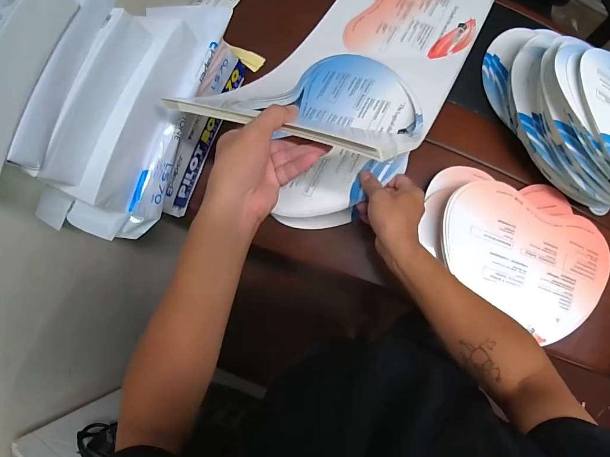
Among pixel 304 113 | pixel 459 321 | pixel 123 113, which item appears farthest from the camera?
pixel 304 113

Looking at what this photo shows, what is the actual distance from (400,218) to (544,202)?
0.994 feet

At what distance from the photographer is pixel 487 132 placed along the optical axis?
56.2cm

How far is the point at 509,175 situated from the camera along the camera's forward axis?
0.542 meters

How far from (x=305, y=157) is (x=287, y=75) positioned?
27.8 cm

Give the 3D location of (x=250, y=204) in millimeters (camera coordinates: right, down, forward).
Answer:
(-48, -21, 311)

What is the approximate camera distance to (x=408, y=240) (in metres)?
0.408

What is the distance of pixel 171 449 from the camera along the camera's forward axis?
0.814ft

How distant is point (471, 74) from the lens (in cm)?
56.5

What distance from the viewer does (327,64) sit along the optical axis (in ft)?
1.897

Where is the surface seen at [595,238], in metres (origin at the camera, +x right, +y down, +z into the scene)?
(0.453, 0.002, 0.434)

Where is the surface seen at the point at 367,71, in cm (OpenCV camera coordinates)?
(9.3, -26.1, 55.1)

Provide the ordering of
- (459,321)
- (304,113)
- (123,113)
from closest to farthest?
1. (459,321)
2. (123,113)
3. (304,113)

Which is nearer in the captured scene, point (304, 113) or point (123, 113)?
point (123, 113)

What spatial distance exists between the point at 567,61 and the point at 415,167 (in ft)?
0.973

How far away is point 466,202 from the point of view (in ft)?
1.552

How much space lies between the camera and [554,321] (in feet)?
1.419

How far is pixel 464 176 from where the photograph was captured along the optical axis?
52.3 cm

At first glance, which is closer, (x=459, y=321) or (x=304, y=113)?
(x=459, y=321)

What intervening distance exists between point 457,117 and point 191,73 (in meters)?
0.441

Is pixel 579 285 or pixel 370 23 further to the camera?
pixel 370 23

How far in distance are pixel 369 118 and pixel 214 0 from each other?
0.456 m

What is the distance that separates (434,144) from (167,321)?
0.485m
